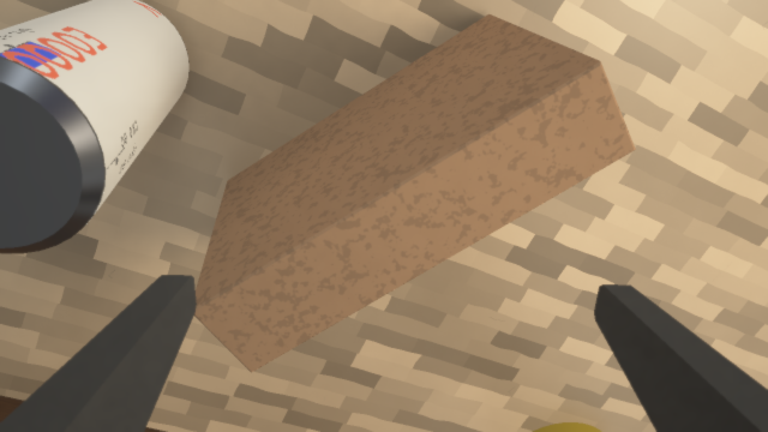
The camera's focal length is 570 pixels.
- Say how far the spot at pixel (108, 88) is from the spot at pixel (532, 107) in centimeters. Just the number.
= 12.2
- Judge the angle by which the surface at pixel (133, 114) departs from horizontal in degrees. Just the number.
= 90
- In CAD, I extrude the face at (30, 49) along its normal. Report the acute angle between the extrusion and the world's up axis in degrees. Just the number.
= 90
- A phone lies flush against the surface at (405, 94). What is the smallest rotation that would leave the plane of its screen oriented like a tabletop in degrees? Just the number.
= 90
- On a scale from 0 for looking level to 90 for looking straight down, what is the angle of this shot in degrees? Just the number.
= 63
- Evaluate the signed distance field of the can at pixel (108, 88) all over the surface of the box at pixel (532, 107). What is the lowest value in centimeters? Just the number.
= 4.4
